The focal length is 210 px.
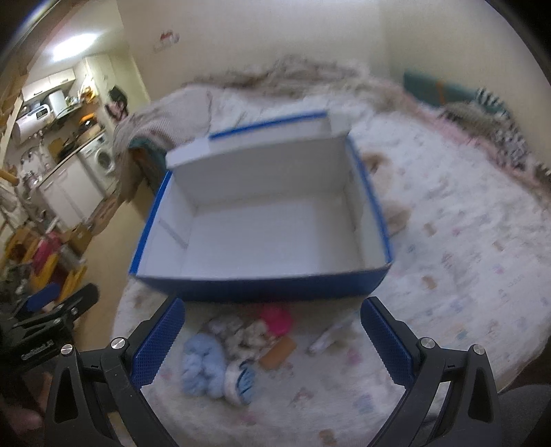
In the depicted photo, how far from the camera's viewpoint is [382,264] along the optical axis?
208 mm

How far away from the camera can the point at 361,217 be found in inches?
12.16

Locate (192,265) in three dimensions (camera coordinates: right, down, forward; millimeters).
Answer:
(-153, 51, 378)

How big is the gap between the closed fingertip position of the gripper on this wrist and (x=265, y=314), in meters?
0.15

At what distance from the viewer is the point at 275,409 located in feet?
0.65

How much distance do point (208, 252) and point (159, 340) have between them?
12.43 inches

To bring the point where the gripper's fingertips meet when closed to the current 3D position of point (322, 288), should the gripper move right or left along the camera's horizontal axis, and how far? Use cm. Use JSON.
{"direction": "right", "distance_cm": 5.6}

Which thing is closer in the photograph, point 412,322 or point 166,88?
point 412,322

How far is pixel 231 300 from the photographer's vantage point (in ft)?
0.98

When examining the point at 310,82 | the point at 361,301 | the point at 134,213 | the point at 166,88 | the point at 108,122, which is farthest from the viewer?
the point at 108,122

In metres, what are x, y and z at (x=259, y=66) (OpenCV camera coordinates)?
(-0.108, -1.289, 1.193)

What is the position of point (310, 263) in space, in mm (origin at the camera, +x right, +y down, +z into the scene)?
(57, 39, 331)

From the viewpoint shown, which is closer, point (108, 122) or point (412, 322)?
point (412, 322)

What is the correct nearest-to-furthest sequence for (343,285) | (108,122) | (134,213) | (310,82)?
(343,285)
(310,82)
(134,213)
(108,122)

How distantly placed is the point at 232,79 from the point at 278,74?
34.0cm

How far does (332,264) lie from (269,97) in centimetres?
132.4

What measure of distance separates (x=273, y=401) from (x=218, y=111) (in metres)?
1.15

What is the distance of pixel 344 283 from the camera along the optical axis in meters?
0.22

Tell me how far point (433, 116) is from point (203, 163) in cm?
99.7

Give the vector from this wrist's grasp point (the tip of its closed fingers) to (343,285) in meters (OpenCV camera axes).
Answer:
(0.079, 0.017, 0.100)

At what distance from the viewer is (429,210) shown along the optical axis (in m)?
0.35

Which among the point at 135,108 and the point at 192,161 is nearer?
the point at 192,161

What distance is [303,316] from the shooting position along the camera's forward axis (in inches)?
11.22

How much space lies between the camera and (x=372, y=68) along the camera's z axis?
1.21 meters

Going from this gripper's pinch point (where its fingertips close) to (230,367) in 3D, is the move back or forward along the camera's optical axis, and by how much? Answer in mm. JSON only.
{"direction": "forward", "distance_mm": 87}

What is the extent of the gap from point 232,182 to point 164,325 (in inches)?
13.75

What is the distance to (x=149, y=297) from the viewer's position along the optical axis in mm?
352
